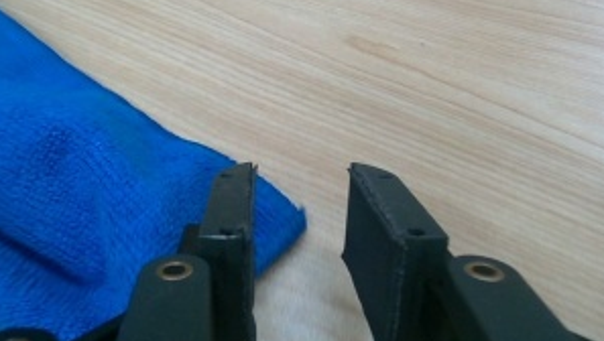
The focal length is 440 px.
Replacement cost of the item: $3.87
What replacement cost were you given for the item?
$3.87
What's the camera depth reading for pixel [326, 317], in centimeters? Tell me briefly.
The range from the camera to pixel [326, 317] is 12cm.
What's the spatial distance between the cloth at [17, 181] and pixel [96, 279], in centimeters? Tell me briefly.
Taking depth into account, the cloth at [17, 181] and pixel [96, 279] are 3cm apart.
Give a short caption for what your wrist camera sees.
Open gripper over the corner of a blue cloth
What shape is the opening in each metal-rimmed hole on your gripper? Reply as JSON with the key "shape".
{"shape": "round"}
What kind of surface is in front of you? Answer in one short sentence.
It is a flat, light surface with a wood-grain pattern.
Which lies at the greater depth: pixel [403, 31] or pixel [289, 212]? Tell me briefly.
Given pixel [403, 31] and pixel [289, 212], the farther one from the lens is pixel [403, 31].
